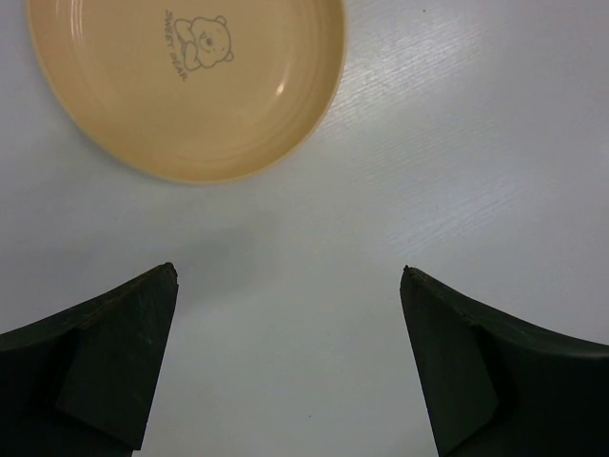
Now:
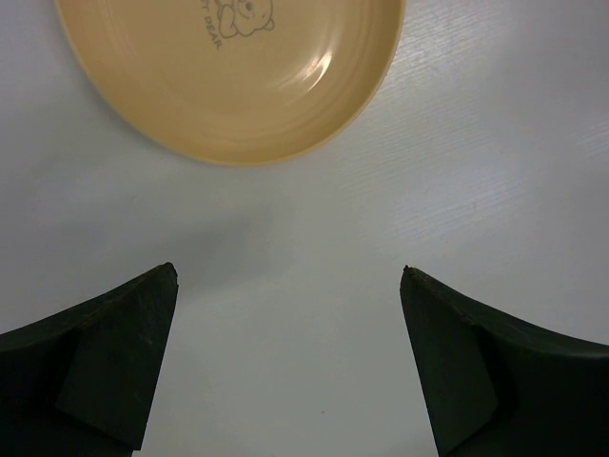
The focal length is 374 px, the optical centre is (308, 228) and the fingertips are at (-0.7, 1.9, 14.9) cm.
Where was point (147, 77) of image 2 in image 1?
[122, 110]
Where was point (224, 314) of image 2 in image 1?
[216, 324]
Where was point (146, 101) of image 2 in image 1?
[123, 132]
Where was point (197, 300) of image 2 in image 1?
[190, 311]
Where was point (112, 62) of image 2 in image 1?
[91, 100]
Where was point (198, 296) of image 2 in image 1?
[192, 307]
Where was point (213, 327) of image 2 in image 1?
[207, 337]
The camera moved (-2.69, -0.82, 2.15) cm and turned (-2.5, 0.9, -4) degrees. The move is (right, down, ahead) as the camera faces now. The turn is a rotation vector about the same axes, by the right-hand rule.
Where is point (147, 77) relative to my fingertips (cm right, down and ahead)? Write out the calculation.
Match in image 1: (122, 110)
Lens distortion: small
Without the rotation = (122, 110) rotated by (2.5, -0.9, 4) degrees = (121, 77)
Disparity in x = 121 - 147 = -26 px
Pixels from centre = 121 - 308 = -187 px
Depth = (focal length * move right - pixels from centre * move ahead) / disparity = (374 * (-2.69) - (-187) * 2.15) / (-26) = (-1006.06 - (-402.05)) / (-26) = -604.01 / (-26) = 23.2 cm
Right of the camera ≈ -10.1 cm
Down from the camera ≈ -9.5 cm
From the fingertips = (right, down, depth) - fingertips = (-10.1, -9.5, 23.2) - (-0.7, 1.9, 14.9) = (-9.4, -11.4, 8.3) cm
Between the fingers? no
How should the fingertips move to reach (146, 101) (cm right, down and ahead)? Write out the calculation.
Match in image 1: (123, 132)
Lens distortion: small
Without the rotation = (123, 132) rotated by (2.5, -0.9, 4) degrees = (121, 100)
Disparity in x = 121 - 146 = -25 px
Pixels from centre = 121 - 308 = -187 px
Depth = (focal length * move right - pixels from centre * move ahead) / disparity = (374 * (-2.69) - (-187) * 2.15) / (-25) = (-1006.06 - (-402.05)) / (-25) = -604.01 / (-25) = 24.2 cm
Right of the camera ≈ -10.6 cm
Down from the camera ≈ -8.4 cm
From the fingertips = (right, down, depth) - fingertips = (-10.6, -8.4, 24.2) - (-0.7, 1.9, 14.9) = (-9.9, -10.3, 9.3) cm
Between the fingers? no
